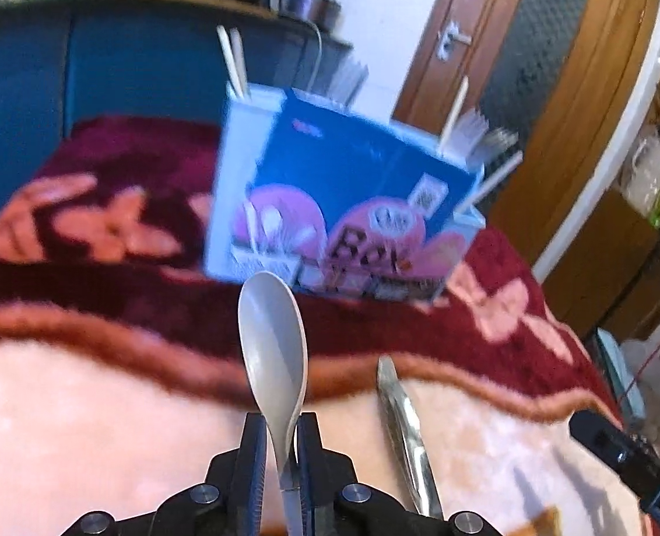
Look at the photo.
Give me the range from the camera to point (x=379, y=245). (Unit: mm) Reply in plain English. From the viewpoint of this photo, point (x=379, y=245) is 221 mm away.
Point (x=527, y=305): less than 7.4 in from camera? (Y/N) N
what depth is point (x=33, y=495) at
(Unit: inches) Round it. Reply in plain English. The camera sees point (x=33, y=495) at a depth of 3 in.
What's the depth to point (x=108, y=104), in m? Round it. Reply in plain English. The estimated depth of point (x=108, y=104) from the camera is 0.49 m.
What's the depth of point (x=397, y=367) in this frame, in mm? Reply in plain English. Seen from the camera, point (x=397, y=367) lies at a depth of 207 mm.
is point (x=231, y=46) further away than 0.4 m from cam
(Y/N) N
